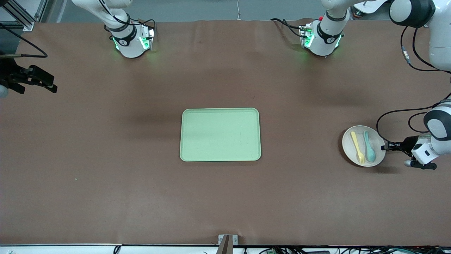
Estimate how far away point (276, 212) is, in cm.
100.3
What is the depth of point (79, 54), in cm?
132.3
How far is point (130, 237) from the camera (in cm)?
98.0
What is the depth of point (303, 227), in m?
0.980
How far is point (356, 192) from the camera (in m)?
1.029
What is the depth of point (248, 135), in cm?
112.8
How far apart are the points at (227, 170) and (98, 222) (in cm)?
59.9
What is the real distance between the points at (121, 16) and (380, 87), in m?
1.336
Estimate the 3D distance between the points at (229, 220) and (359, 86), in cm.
94.3
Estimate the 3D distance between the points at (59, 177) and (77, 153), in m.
0.126
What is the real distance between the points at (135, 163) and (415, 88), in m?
1.461
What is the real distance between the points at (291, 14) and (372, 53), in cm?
141.4
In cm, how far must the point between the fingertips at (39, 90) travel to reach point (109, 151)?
50.9
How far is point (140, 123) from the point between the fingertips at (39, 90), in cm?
52.0
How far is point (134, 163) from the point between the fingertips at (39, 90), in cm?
52.3
